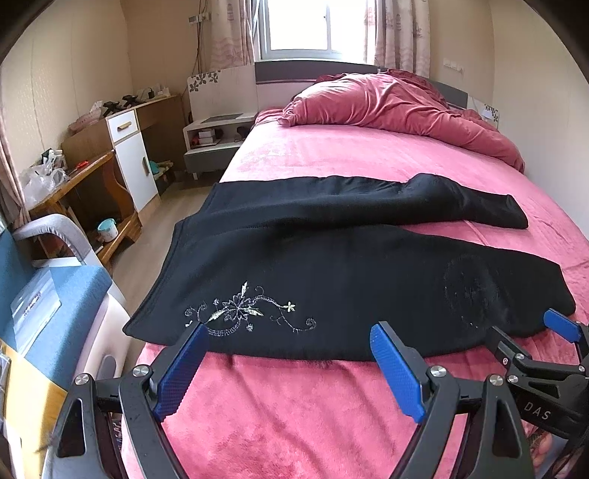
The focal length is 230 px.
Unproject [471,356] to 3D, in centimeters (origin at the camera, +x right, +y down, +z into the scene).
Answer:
(22.7, 14.2, 19.9)

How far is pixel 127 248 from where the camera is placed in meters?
1.06

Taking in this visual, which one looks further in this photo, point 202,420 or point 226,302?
point 226,302

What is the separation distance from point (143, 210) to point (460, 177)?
164.3cm

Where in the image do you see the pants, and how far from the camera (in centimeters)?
[330,266], 30.5 centimeters

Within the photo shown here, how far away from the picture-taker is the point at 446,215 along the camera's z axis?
0.38 meters

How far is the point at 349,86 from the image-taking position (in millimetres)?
995

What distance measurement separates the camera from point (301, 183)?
0.48 metres

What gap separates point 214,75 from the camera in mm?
1383

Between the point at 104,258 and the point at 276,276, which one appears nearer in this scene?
the point at 276,276

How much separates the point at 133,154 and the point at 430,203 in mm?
1478

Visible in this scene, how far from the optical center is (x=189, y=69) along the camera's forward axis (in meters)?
1.39

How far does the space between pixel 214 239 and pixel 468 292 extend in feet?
1.30

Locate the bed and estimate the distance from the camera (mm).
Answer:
[330, 153], 689 mm

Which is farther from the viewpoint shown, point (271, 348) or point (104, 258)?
point (104, 258)

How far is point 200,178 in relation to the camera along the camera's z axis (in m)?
1.70

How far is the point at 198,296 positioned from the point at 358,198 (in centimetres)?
28.8

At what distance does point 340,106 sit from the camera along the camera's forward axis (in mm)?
976

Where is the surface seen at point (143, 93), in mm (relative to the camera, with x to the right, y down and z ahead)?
(-1264, -1285, 1368)
